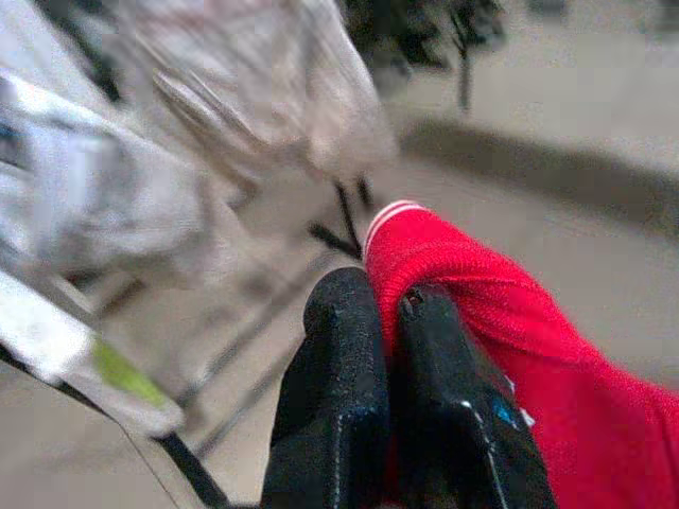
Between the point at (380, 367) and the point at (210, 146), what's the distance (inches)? around 29.8 inches
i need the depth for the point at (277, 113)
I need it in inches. around 28.7 inches
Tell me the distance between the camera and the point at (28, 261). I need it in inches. around 19.2 inches
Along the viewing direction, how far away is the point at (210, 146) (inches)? around 29.7 inches
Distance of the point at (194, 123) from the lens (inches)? around 28.2 inches
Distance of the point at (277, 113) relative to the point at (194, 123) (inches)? around 5.4 inches
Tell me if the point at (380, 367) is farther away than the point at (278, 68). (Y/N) N
